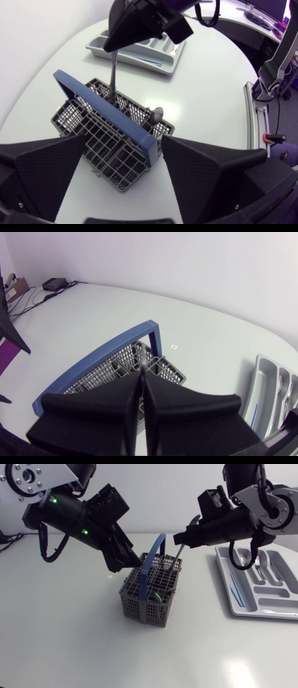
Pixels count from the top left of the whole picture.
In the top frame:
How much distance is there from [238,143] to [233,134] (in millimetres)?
32

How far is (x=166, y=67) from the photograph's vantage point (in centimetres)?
49.3

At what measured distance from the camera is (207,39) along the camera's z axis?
0.61 meters

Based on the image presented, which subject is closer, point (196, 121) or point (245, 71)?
point (196, 121)

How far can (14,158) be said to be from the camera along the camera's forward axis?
31 millimetres

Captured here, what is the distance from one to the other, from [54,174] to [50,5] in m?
0.76

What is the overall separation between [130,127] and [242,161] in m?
0.12

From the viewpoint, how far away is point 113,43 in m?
0.16

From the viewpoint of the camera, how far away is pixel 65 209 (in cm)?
25.4

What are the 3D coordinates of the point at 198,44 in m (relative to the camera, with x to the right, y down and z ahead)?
(0.246, -0.308, 0.581)

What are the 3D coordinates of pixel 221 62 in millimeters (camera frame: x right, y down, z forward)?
(322, -203, 524)

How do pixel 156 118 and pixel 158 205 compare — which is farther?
pixel 158 205

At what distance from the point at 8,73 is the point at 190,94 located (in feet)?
2.31

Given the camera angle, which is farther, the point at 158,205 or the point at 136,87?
the point at 136,87

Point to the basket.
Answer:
[113, 140]

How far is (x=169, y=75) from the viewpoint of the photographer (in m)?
0.47

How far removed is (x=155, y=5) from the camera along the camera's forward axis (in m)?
0.12

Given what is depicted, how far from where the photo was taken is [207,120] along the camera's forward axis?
39.4 cm
